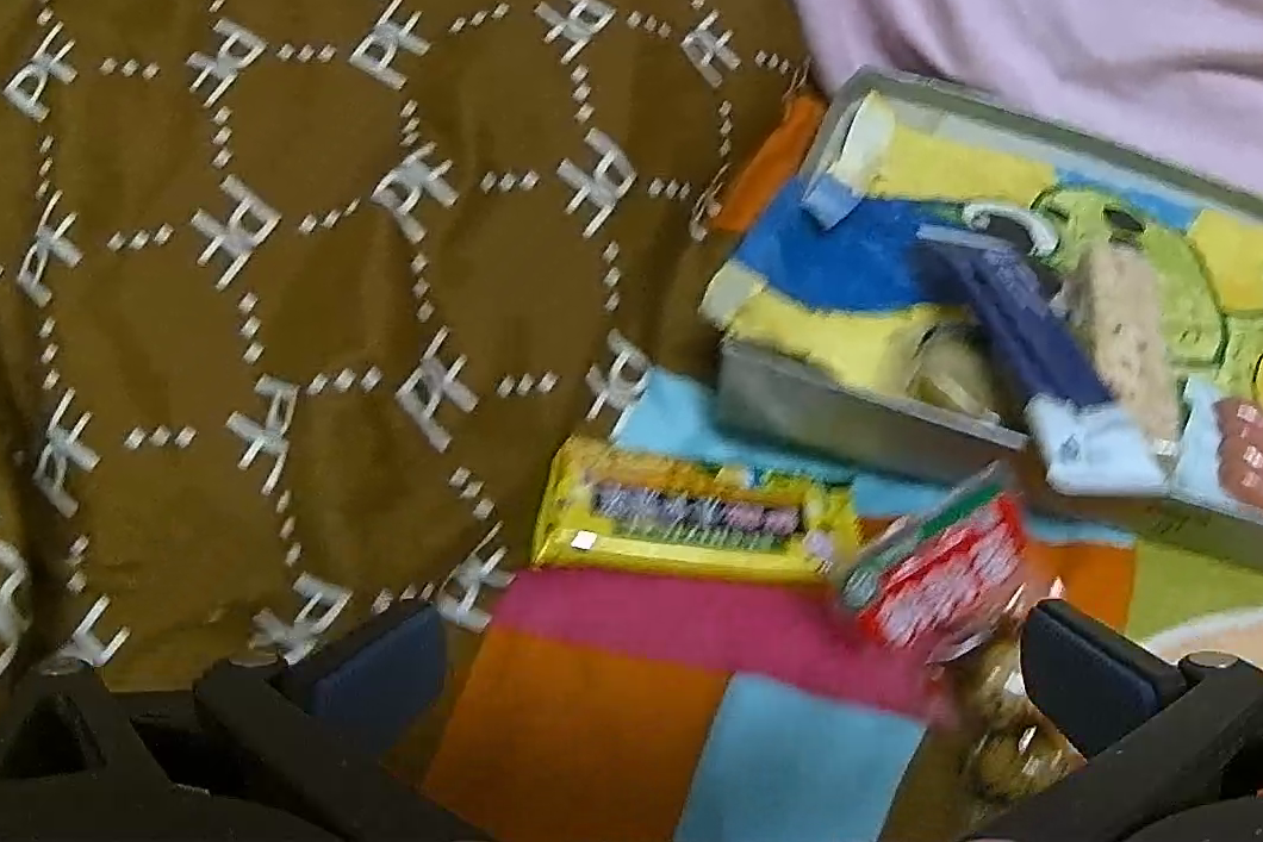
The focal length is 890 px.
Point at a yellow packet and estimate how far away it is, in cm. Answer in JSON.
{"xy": [620, 510], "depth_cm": 29.0}
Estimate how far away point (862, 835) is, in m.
0.242
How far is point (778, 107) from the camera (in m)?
0.421
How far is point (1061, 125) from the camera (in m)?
0.454
